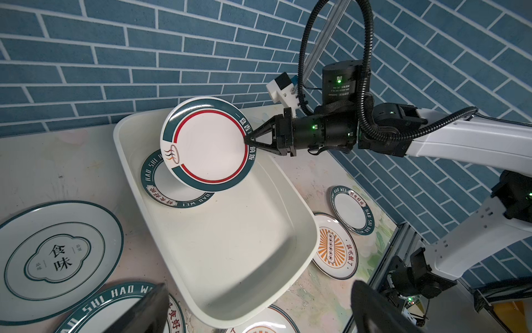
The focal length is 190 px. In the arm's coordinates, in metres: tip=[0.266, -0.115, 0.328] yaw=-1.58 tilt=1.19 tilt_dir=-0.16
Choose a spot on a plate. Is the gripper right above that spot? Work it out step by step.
Plate: at (61, 242)
Going straight down, the gripper lands: below the image
Offset right in the image ≈ -0.242 m
Offset up in the image ≈ 0.115 m
Image right, in the arm's axes = (cos(yaw), sin(yaw)) = (cos(-1.58), sin(-1.58)) = (-0.009, -1.000)
Image up, in the arm's axes = (-sin(yaw), cos(yaw)) = (1.000, -0.009)
Move = offset right * image right + offset up * image up = -0.242 * (-0.009, -1.000) + 0.115 * (1.000, -0.009) = (0.117, 0.241) m
Target = tip + move = (0.266, -0.115) + (0.117, 0.241) = (0.383, 0.126) m
Distance to move = sqrt(0.117^2 + 0.241^2) = 0.268 m
Lined up (within 0.02 m)? 0.268 >= 0.02, so no
